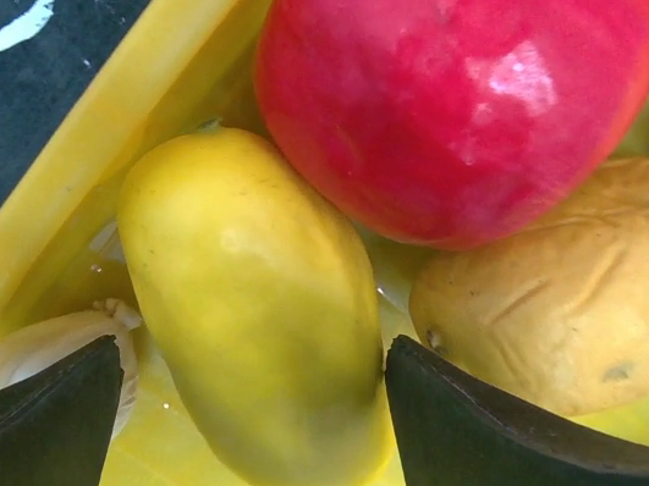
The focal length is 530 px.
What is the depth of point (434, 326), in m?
0.14
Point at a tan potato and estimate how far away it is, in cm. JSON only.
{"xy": [587, 308], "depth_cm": 11.8}
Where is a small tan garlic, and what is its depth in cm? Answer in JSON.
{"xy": [50, 338], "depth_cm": 14.3}
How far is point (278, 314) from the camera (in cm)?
12.5
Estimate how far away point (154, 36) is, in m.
0.10
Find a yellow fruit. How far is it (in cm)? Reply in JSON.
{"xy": [245, 253], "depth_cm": 12.1}
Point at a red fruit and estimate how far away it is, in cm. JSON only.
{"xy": [454, 88], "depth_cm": 8.9}
